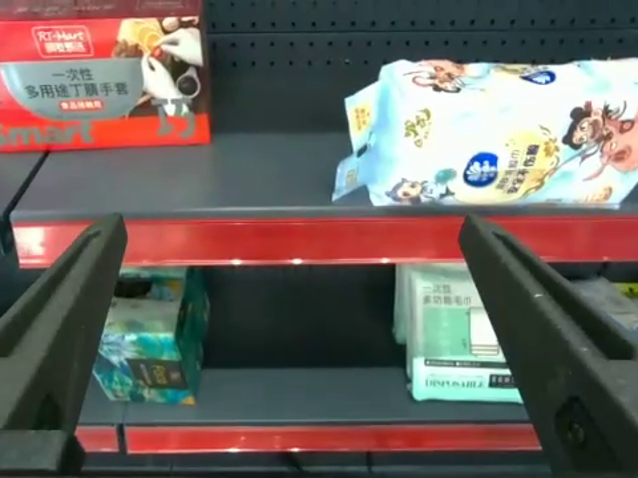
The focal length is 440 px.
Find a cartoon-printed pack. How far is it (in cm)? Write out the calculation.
Pixel: (504, 133)
Endpoints: (509, 64), (509, 203)
Apparent span = 203 - 64 = 139 px
Real span ≈ 10.5 cm
Depth = focal length * real span / apparent span = 440 * 10.5 / 139 = 33.2 cm
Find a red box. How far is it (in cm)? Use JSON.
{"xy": [64, 73], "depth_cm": 38.2}
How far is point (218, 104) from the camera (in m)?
0.50
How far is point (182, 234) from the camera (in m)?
0.36
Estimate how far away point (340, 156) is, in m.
0.42
